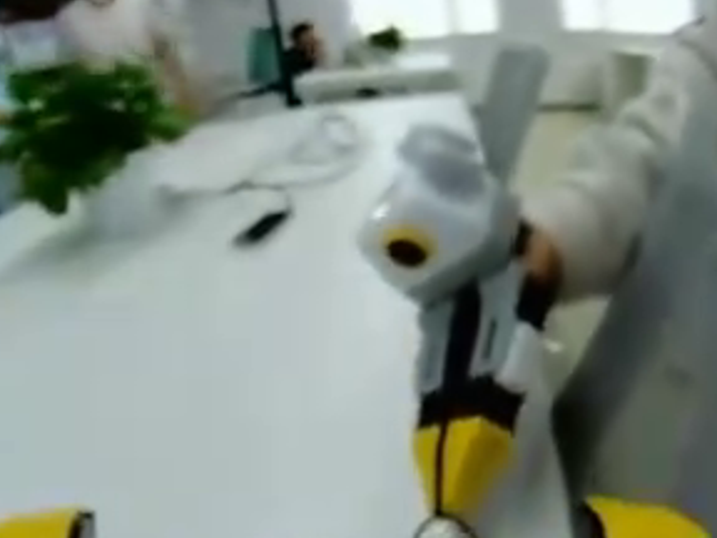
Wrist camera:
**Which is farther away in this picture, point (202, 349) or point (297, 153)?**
Probably point (297, 153).

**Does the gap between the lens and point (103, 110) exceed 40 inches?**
No.

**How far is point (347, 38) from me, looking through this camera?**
Depth: 184.3 inches.

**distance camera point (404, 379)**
15.5 inches from the camera.

